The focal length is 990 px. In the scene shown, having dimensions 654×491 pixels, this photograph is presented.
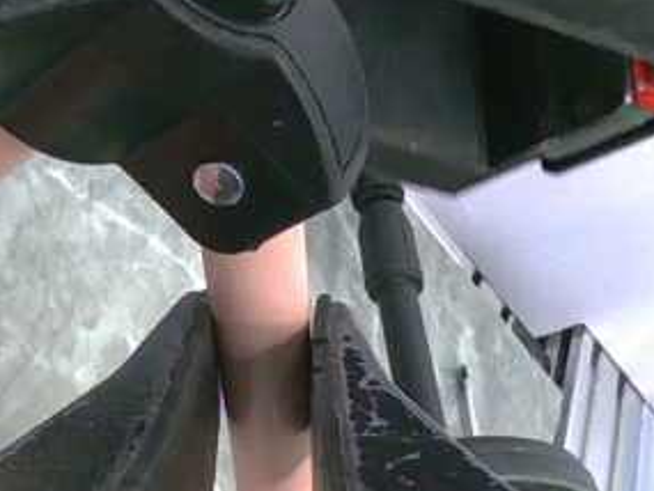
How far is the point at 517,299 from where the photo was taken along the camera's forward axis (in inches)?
24.47

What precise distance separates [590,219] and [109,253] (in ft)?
1.035

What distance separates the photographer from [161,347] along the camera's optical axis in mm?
120

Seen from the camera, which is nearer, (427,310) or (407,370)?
(407,370)

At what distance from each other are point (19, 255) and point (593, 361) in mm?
399

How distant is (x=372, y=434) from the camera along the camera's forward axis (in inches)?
3.67

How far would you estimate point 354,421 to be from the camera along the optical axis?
0.317 ft

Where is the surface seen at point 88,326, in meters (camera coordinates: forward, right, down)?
(0.339, -0.082, 0.028)

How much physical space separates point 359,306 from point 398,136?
25.9 cm

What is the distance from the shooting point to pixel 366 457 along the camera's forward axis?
0.087 m

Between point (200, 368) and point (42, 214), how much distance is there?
0.240 meters

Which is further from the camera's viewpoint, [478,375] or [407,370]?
[478,375]

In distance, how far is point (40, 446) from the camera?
0.089 meters

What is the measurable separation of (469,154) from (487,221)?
14.83 inches

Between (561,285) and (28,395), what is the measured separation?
0.380 metres

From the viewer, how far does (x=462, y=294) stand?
1.778ft

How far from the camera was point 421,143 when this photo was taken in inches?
8.17

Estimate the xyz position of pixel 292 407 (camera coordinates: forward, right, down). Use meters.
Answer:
(0.134, -0.005, 0.022)

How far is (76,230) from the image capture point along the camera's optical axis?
351mm

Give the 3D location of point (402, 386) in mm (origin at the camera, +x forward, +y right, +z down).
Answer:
(393, 29, 55)
